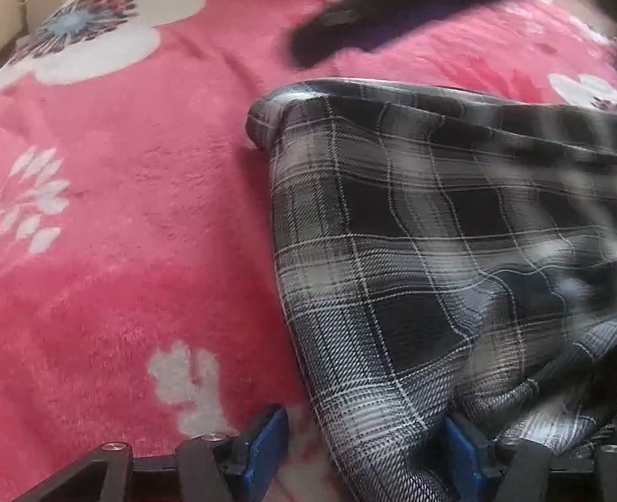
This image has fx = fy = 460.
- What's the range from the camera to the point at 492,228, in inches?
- About 8.4 in
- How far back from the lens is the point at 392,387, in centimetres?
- About 15.0 cm
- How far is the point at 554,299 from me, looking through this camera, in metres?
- About 0.190 m
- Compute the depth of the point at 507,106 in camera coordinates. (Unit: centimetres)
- About 27.1 cm
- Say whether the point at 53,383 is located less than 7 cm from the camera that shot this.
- No
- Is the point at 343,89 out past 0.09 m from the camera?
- Yes
